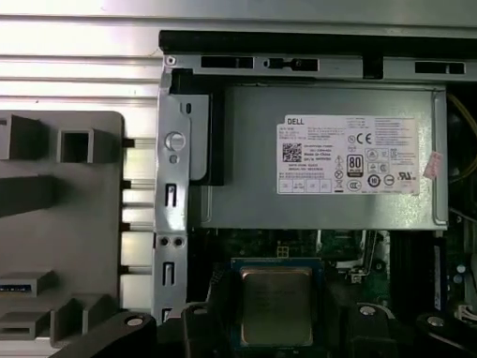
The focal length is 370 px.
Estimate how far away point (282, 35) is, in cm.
19.1
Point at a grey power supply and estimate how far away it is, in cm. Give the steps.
Pixel: (331, 156)
Endpoints: (322, 227), (324, 84)
Apparent size = sqrt((324 - 322)^2 + (227 - 84)^2) = 143 px
True size: about 7.7 cm
Distance = focal length * true size / apparent size = 370 * 7.7 / 143 = 19.9 cm
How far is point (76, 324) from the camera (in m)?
0.320
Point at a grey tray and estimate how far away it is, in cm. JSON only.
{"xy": [40, 217], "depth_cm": 34.2}
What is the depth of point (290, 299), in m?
0.148
